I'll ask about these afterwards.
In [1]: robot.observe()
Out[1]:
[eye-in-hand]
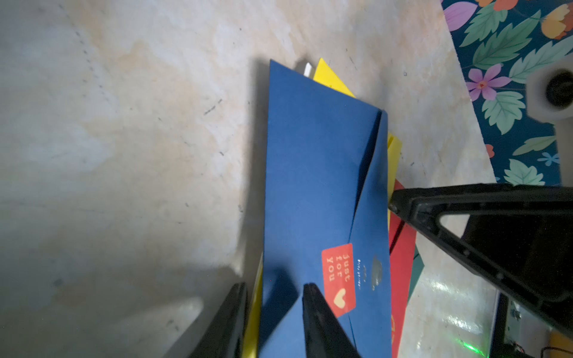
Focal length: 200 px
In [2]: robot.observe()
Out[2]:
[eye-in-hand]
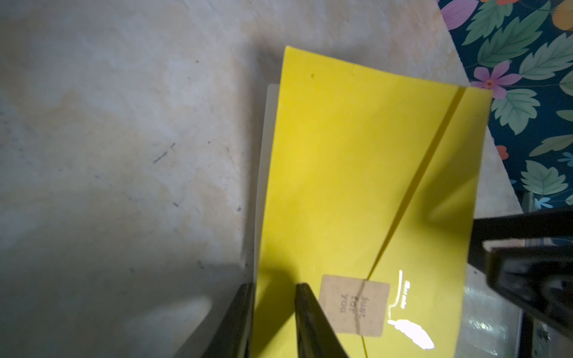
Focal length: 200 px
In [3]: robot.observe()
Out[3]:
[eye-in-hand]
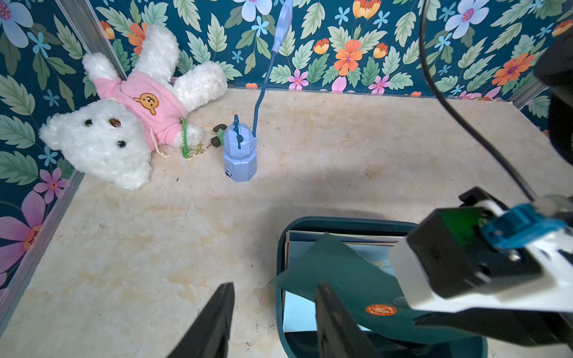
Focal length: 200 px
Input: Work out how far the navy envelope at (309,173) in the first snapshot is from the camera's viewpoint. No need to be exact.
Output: about 4 in
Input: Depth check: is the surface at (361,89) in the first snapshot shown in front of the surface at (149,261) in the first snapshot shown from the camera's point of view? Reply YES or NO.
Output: NO
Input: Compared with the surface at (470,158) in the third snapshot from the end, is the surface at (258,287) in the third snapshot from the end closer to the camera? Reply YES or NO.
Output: YES
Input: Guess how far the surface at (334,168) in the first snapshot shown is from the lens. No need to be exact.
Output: about 5 in
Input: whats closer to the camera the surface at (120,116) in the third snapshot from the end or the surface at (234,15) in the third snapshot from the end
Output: the surface at (120,116) in the third snapshot from the end
